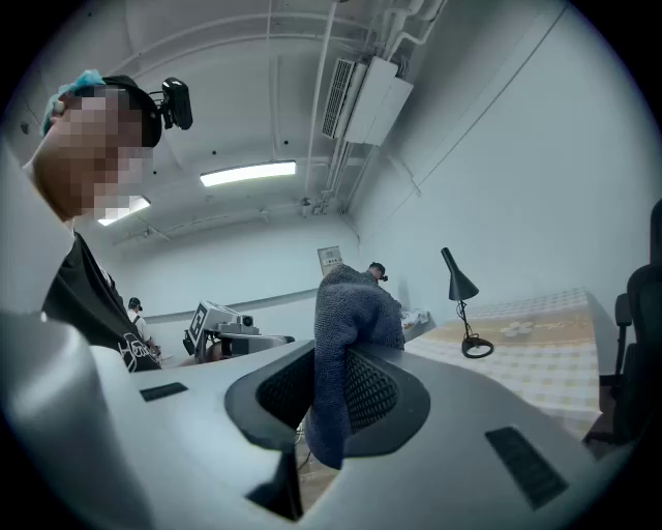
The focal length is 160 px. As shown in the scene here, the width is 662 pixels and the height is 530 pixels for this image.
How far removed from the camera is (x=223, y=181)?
5.311 feet

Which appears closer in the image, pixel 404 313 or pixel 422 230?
pixel 422 230

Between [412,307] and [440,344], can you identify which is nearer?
[440,344]

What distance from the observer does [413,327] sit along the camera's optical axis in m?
1.615

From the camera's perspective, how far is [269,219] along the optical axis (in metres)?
3.027

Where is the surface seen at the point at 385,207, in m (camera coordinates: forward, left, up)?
(2.152, -0.834, 0.825)

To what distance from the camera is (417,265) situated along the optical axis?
1.795 m

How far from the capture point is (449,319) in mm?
1407

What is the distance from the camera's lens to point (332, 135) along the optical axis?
1.404m

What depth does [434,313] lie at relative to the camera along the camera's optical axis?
1.606 m

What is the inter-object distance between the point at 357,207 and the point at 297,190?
119.6cm

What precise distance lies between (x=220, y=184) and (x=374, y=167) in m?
2.469

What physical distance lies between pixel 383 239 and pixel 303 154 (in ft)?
5.873

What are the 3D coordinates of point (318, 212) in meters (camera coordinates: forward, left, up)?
(3.193, 0.224, 1.071)

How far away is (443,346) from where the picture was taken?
2.593 feet

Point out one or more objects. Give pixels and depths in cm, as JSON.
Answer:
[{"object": "lamp", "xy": [457, 286], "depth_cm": 56.6}, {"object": "cloth", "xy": [347, 321], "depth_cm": 9.5}]

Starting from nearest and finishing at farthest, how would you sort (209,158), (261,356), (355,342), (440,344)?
(261,356) → (355,342) → (440,344) → (209,158)

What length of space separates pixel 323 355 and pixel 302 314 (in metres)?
2.904
